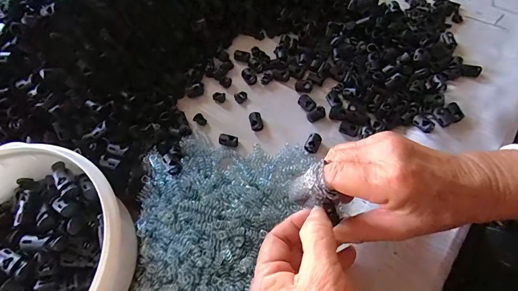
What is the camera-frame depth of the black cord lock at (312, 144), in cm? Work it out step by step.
Edge pixels: (317, 133), (308, 153)
Real span parallel to the image plane ~ 2.3 cm
Apparent span = sqrt((317 - 308)**2 + (153 - 133)**2) = 22 px
Focal length ~ 310 px
Distance from the camera = focal length * real span / apparent span = 310 * 2.3 / 22 = 32.4 cm
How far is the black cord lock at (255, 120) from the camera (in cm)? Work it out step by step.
Edge pixels: (253, 111), (258, 131)
Real span parallel to the image plane ~ 2.2 cm
Apparent span = sqrt((258 - 253)**2 + (131 - 111)**2) = 21 px
Distance from the camera = focal length * real span / apparent span = 310 * 2.2 / 21 = 32.5 cm
